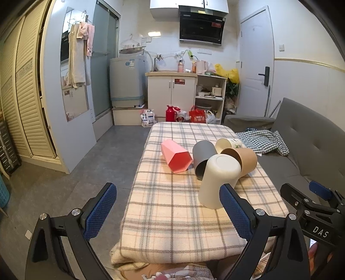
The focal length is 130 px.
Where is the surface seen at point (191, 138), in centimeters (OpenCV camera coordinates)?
(9.5, -3.8, 52.7)

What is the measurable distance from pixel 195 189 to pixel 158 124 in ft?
1.362

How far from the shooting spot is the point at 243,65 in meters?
1.604

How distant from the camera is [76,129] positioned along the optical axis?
3.533 feet

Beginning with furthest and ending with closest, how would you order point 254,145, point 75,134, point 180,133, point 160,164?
point 75,134 > point 254,145 > point 180,133 > point 160,164

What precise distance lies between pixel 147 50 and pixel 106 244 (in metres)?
2.558

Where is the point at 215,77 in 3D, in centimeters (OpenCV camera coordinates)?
(77.7, -113.6, 185.5)

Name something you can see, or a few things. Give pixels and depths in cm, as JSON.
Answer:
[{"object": "cabinet", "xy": [173, 95], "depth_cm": 184.5}, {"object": "grey cup", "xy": [202, 157], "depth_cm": 30.4}, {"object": "brown cup", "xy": [243, 158], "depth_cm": 27.8}, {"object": "white printed cup", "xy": [228, 143], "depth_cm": 36.9}, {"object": "cream cup", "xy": [218, 181], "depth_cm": 21.2}, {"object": "pink cup", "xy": [175, 158], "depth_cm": 32.6}]

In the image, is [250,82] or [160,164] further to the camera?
[250,82]

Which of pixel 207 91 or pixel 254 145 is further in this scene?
pixel 207 91

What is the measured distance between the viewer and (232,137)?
542 mm

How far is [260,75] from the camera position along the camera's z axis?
1215 mm

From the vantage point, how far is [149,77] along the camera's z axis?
5.632 ft

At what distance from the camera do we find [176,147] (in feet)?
1.148

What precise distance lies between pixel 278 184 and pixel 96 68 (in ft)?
6.931

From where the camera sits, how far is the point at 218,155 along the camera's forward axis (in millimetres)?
243

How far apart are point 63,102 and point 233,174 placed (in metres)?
1.275

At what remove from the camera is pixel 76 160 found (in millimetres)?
1095
